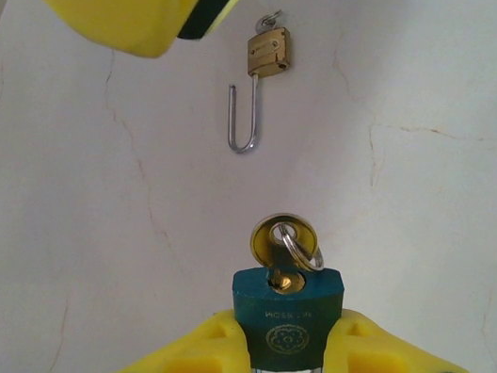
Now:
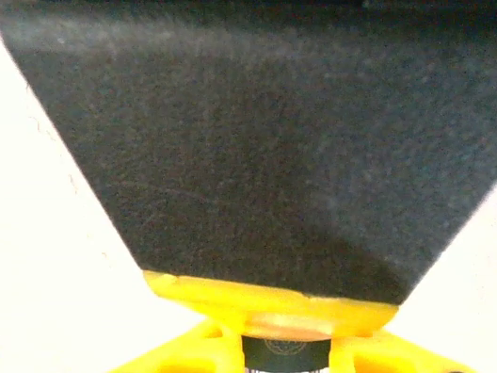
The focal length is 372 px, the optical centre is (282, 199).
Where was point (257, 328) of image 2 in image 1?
moved
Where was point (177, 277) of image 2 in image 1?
moved
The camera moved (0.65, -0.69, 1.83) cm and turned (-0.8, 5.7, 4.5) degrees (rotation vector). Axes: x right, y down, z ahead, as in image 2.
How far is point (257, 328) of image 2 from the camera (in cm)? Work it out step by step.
Same point in image 1: it moved, so can't triangulate
Depth by eye ≈ 5.9 cm
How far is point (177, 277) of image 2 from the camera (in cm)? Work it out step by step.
Same point in image 1: it moved, so can't triangulate
Depth by eye ≈ 5.2 cm
